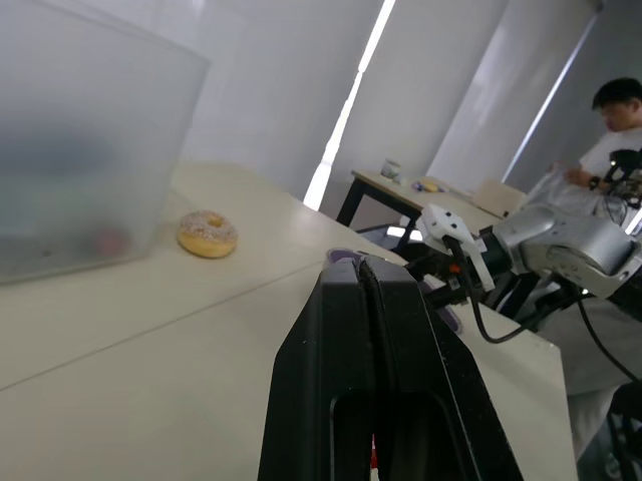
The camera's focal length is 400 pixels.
<question>the small donut, width
Reply in plain English.</question>
<answer>The small donut: about 2.9 inches.</answer>
<question>What's the depth of the small donut in this frame? Reply in plain English.</question>
<answer>It's about 19.2 inches away.</answer>
